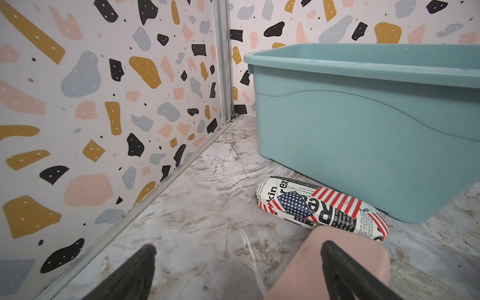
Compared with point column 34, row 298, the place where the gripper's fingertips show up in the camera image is higher.
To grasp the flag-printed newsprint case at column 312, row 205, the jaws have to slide right.
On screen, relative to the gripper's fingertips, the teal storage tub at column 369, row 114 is higher.
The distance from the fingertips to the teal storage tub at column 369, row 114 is 19.5 centimeters.
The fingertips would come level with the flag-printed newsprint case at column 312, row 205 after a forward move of 9.5 centimeters.
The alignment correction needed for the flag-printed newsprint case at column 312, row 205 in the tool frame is 9.2 centimeters to the right and 5.5 centimeters down.
